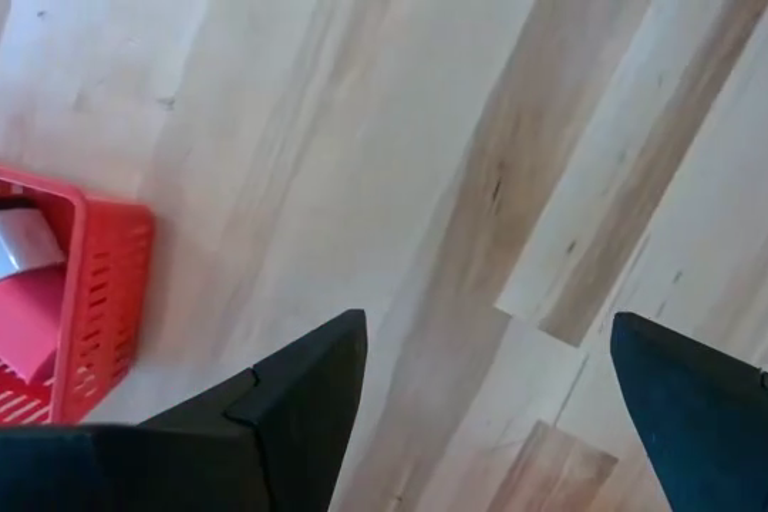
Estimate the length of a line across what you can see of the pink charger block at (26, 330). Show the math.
Actual size ≈ 4.8 cm
Endpoints: (26, 272), (26, 380)
Apparent size = 380 - 272 = 108 px
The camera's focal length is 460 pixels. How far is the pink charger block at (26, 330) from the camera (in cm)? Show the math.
Distance from the camera = focal length × actual size / apparent size = 460 × 4.8 / 108 = 20.4 cm
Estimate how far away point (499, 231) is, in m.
0.210
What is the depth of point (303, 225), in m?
0.218
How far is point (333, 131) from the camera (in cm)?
21.1
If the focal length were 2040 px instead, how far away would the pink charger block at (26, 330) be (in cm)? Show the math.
Distance from the camera = focal length × actual size / apparent size = 2040 × 4.8 / 108 = 90.7 cm
